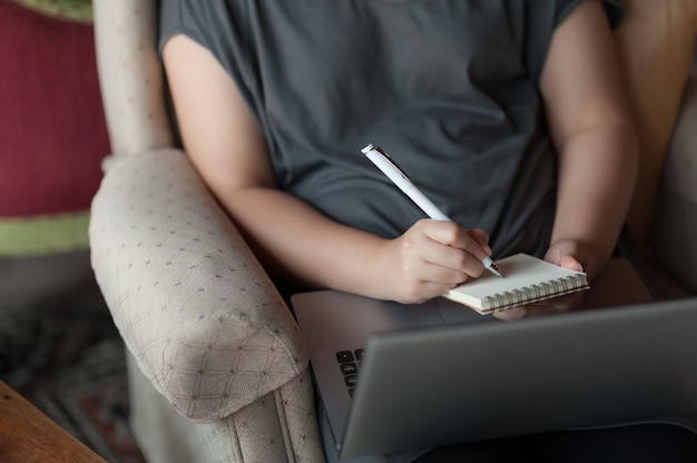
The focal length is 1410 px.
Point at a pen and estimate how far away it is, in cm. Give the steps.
Location: (413, 191)
Edge pixels: (366, 146), (502, 276)
Apparent size = √((502 - 366)² + (276 - 146)²) = 188 px
Physical size ≈ 13.4 cm
Depth = focal length · physical size / apparent size = 1410 · 13.4 / 188 = 100.5 cm
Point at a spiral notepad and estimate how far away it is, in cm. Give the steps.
Location: (518, 285)
Edge pixels: (443, 296), (585, 274)
Apparent size = √((585 - 443)² + (296 - 274)²) = 144 px
Physical size ≈ 9.9 cm
Depth = focal length · physical size / apparent size = 1410 · 9.9 / 144 = 96.9 cm
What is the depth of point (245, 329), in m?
0.958
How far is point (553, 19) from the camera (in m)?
1.205
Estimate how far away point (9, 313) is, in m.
1.373
